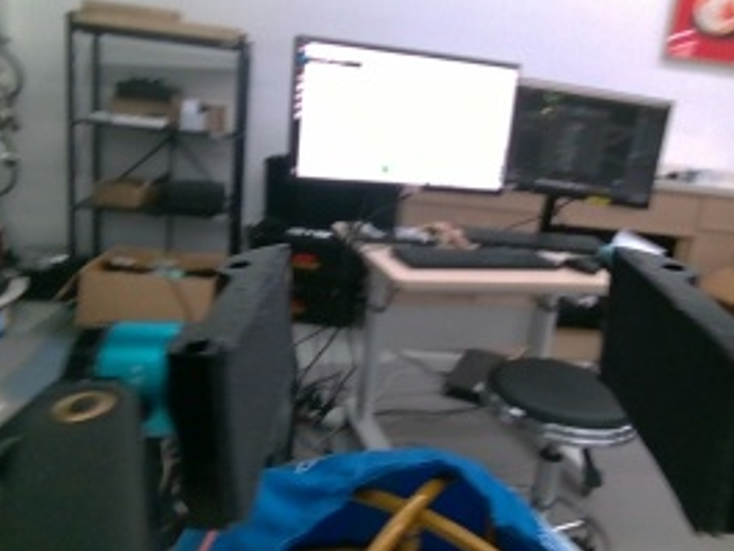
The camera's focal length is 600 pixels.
**Question:** Depth estimate for pixel (447, 153), please. A rough figure will do.
**Answer:** 1.6 metres

**Question:** For this image, is the blue cap at pixel (414, 527) less than 0.095 metres away from the camera?
**Answer:** no

**Question:** For pixel (588, 336) and pixel (563, 178), whose distance to the camera is larger?
**Answer:** pixel (588, 336)

